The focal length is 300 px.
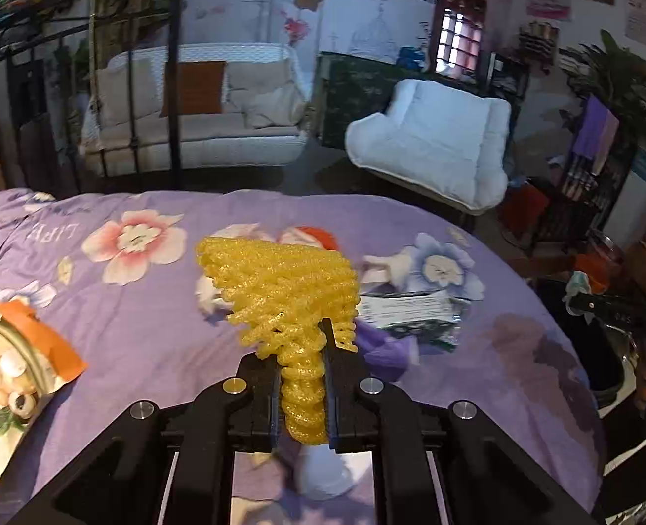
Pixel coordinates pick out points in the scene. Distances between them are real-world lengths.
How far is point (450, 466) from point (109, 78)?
1.881 m

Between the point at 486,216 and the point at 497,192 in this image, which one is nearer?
the point at 497,192

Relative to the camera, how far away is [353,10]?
73.03 inches

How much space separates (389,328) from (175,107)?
0.749 metres

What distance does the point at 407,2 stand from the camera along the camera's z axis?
6.038 ft

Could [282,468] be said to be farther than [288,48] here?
No

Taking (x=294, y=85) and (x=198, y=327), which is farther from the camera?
(x=294, y=85)

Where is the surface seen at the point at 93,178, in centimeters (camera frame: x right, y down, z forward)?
(-106.6, -38.5, 107.2)

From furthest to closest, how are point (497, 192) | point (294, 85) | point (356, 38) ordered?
point (356, 38) > point (294, 85) > point (497, 192)

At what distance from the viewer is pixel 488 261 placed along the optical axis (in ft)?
1.498

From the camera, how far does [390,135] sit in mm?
1416

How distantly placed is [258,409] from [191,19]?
2.649 meters

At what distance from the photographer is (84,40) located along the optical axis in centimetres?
118.1

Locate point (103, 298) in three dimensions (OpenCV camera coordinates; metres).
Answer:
(-0.261, 0.046, 0.293)

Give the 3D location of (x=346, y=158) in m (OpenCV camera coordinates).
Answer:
(0.180, -0.748, 2.101)

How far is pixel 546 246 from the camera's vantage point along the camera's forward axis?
1.616 metres

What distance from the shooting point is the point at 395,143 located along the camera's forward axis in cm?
137.5

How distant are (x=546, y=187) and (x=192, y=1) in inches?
111.50

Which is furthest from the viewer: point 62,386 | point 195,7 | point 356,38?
point 356,38

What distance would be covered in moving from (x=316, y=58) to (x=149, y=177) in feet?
5.754

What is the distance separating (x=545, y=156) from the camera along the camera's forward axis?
2139 millimetres

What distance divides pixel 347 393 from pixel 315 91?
255.6 centimetres

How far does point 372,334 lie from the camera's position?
0.839ft
